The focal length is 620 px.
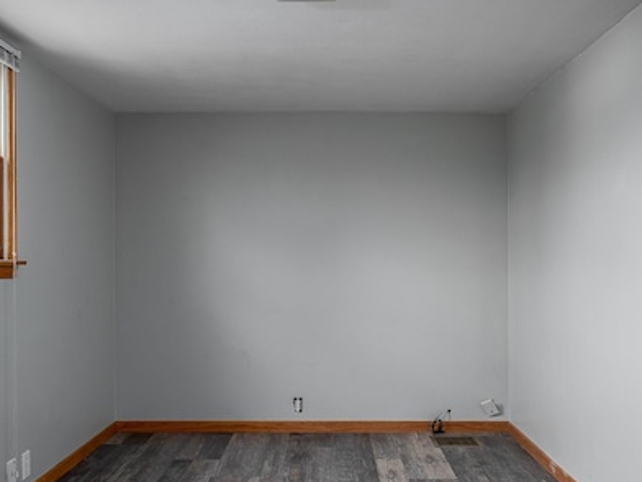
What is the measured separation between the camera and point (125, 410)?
509 cm

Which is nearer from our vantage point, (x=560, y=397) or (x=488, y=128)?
(x=560, y=397)

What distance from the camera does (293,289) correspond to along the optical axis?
5.12 meters

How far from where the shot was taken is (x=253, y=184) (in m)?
5.17

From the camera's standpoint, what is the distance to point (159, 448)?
457cm

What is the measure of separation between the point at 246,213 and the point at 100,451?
212 centimetres

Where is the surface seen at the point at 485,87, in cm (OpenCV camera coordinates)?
(115, -107, 440)

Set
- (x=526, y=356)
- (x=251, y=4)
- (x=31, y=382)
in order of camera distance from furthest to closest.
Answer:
(x=526, y=356) > (x=31, y=382) > (x=251, y=4)

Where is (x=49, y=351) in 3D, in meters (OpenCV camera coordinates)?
(-1.68, 0.69, 3.87)

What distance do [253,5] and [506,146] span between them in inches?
113

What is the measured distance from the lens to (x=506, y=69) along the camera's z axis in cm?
398

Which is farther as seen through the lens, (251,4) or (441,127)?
(441,127)

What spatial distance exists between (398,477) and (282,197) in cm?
240

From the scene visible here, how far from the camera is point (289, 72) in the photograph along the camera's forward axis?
4071mm

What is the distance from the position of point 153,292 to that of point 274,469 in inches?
73.6

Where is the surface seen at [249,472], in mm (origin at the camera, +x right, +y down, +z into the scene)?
(-464, 1516, 4006)

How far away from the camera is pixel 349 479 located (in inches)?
152

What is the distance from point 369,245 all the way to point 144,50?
2337 mm

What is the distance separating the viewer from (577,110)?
3.68m

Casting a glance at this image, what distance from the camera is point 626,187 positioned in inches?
119

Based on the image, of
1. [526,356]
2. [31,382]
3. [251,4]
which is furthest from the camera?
[526,356]

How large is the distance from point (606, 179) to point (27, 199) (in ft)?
10.5
